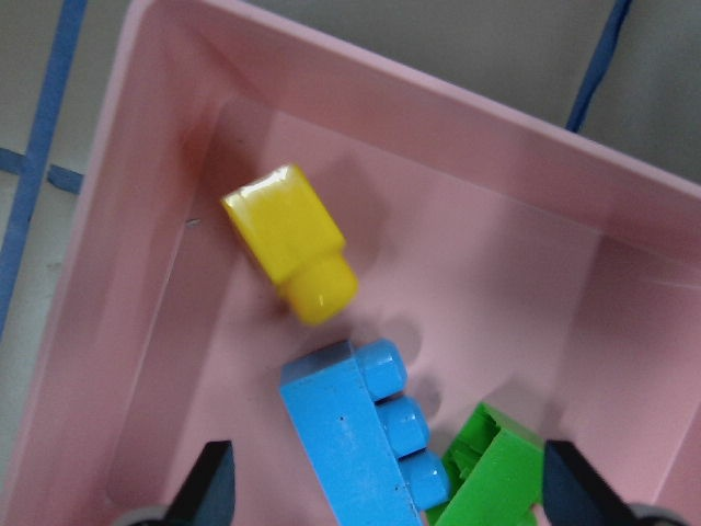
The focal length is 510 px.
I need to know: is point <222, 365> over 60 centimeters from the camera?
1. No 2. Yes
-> 1
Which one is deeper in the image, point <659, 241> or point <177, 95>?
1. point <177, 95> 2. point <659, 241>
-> 2
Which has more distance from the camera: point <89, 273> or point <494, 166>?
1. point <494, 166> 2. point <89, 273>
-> 1
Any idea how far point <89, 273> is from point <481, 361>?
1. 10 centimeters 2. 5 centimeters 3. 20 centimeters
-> 3
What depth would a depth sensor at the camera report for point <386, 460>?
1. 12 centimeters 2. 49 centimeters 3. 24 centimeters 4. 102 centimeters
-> 3
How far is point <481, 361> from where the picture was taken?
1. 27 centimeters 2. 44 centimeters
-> 1
